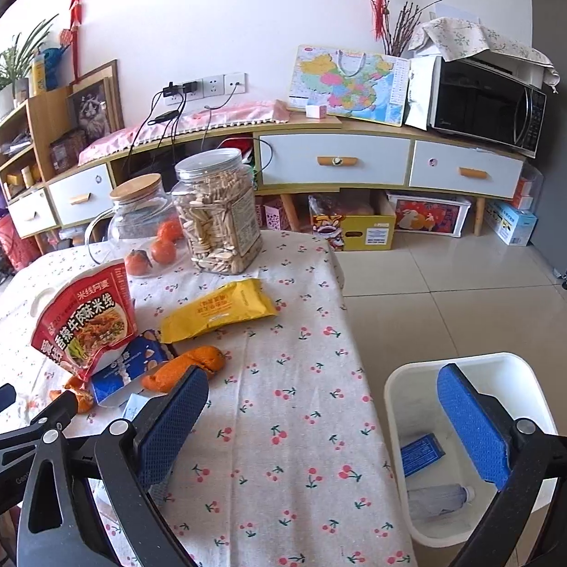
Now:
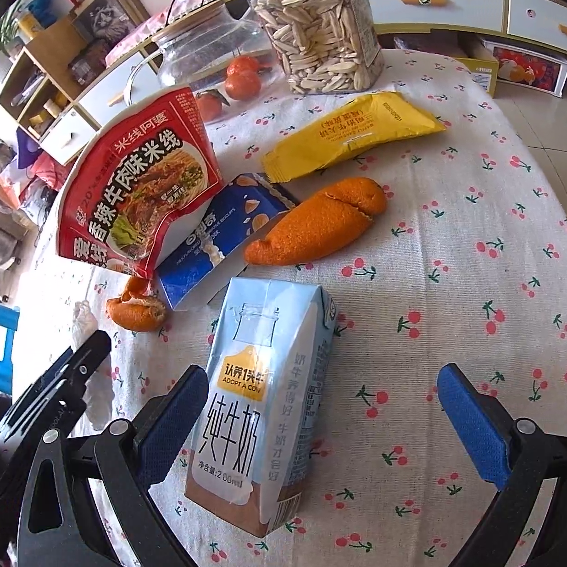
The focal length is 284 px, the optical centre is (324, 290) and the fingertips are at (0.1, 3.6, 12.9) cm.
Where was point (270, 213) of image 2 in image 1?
[158, 360]
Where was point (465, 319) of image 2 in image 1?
[258, 434]
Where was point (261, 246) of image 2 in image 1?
[150, 379]
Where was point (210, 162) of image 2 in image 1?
[130, 319]
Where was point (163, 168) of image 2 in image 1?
[102, 318]
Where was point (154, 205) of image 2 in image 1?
[95, 339]
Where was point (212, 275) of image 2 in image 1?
[123, 390]
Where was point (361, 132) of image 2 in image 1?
[222, 312]
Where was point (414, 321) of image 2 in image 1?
[227, 432]
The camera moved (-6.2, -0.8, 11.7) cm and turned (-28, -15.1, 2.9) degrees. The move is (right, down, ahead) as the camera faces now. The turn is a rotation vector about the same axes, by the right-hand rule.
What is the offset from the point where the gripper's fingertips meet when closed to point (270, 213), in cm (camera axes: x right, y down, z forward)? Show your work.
Match in image 1: (158, 360)
Lens distortion: too large to triangulate
Depth ≈ 16.1 cm
Right of the camera ≈ -3.2 cm
Down from the camera ≈ -4.5 cm
Offset = (right, down, depth) − fingertips = (-3.2, -4.5, 16.1) − (0.1, 3.6, 12.9) = (-3.3, -8.1, 3.2) cm
Between the fingers? no
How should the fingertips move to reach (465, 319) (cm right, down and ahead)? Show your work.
Match in image 1: (258, 434)
Lens distortion: too large to triangulate
Depth ≈ 13.2 cm
Right of the camera ≈ 7.2 cm
Down from the camera ≈ 1.5 cm
Offset = (right, down, depth) − fingertips = (7.2, 1.5, 13.2) − (0.1, 3.6, 12.9) = (7.1, -2.1, 0.3) cm
Between the fingers? no
